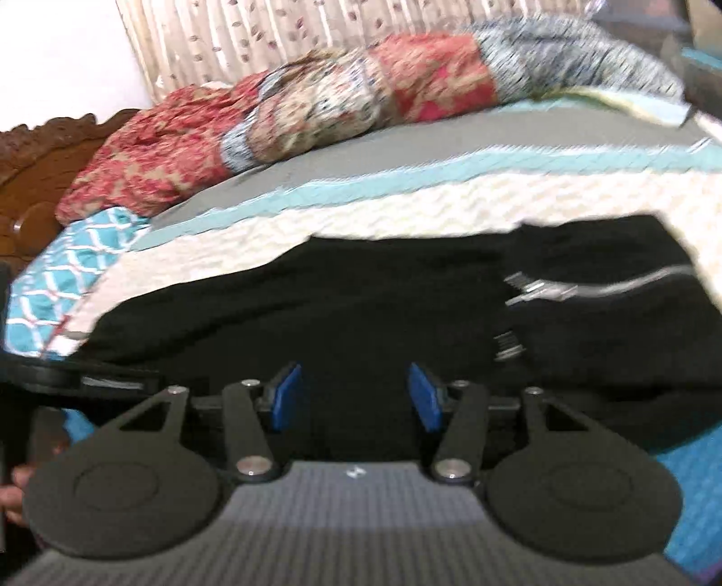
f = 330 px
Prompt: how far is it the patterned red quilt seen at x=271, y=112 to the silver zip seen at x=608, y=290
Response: around 32.3 inches

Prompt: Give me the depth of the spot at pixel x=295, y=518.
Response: around 1.7 inches

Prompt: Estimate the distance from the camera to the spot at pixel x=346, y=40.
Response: around 43.5 inches

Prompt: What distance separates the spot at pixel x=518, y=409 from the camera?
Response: around 3.1 inches

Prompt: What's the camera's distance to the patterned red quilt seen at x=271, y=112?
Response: around 29.8 inches

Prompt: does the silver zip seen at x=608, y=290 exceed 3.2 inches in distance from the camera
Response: yes

